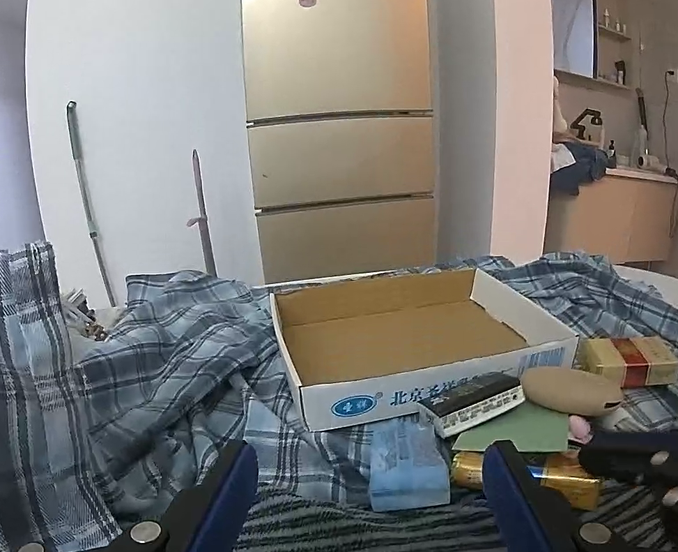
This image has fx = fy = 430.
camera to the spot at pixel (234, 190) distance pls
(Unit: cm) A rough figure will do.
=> About 163 cm
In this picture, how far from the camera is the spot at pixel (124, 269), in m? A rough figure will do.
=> About 1.64 m
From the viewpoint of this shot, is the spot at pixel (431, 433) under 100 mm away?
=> No
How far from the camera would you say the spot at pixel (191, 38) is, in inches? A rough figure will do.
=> About 55 in
